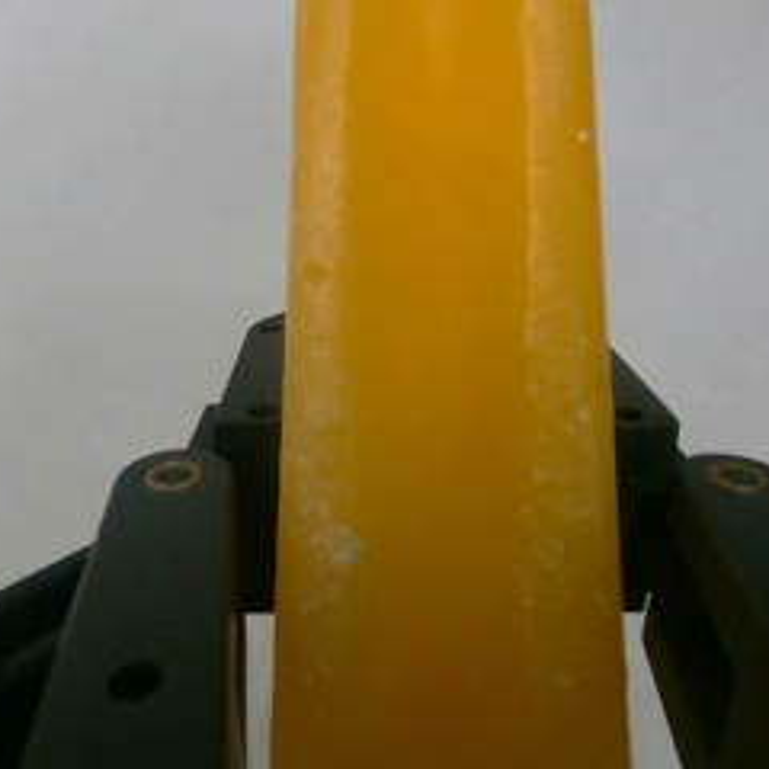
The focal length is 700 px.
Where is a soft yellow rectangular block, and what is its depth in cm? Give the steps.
Position in the image: (450, 575)
Edge pixels: (286, 384), (607, 384)
Size in the image = 607 - 286 = 321 px
True size ≈ 3.5 cm
Distance = focal length · true size / size in the image = 700 · 3.5 / 321 = 7.6 cm
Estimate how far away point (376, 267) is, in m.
0.076
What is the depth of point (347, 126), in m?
0.079
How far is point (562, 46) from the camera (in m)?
0.081
